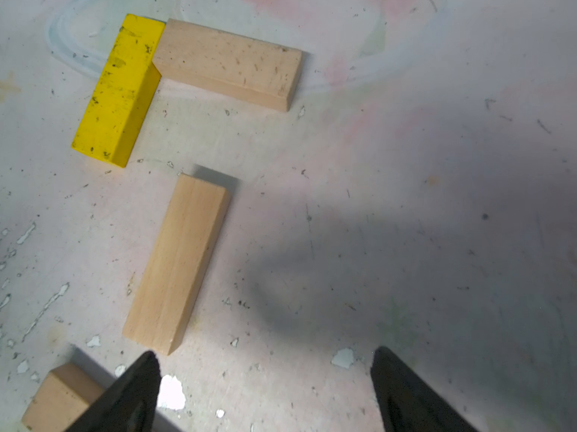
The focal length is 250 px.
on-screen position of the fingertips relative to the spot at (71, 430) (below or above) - Above.
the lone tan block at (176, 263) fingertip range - 7.3 cm.
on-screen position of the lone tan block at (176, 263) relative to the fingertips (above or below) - Above.
